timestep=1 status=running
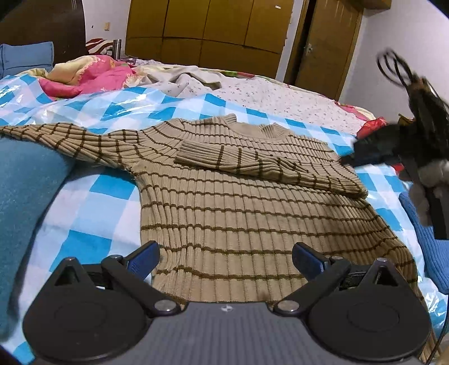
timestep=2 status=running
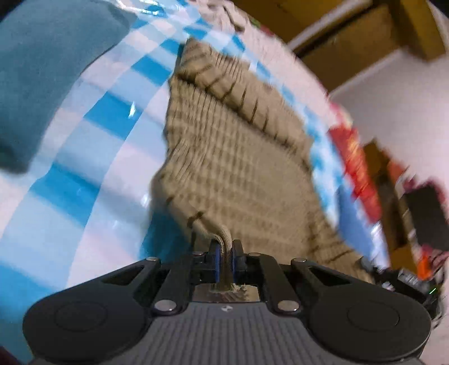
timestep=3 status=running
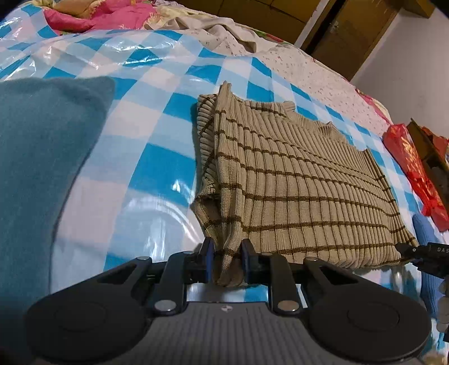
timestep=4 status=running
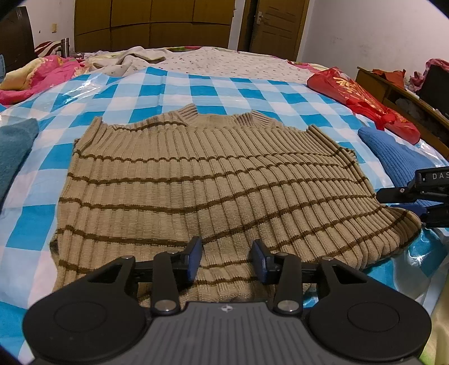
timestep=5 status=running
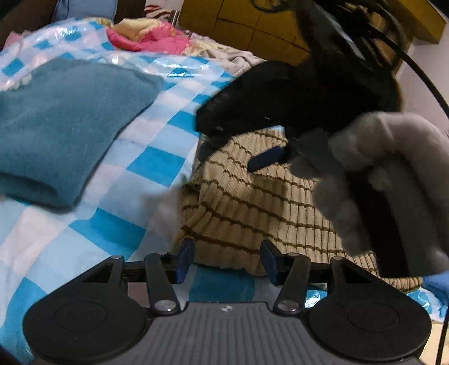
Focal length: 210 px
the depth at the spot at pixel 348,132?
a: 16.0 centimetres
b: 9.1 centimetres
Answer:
b
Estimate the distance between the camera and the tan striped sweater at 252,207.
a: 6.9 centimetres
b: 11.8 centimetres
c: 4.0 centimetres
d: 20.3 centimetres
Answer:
d
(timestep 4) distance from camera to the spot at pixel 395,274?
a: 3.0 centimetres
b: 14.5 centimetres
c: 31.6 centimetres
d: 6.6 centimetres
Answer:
b
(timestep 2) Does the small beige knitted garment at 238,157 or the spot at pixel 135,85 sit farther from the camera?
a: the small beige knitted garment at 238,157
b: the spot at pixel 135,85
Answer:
a
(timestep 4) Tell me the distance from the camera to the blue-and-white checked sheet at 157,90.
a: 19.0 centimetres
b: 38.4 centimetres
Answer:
b
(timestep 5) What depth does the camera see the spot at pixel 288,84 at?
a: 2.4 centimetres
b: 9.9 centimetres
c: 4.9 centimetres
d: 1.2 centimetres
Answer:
b
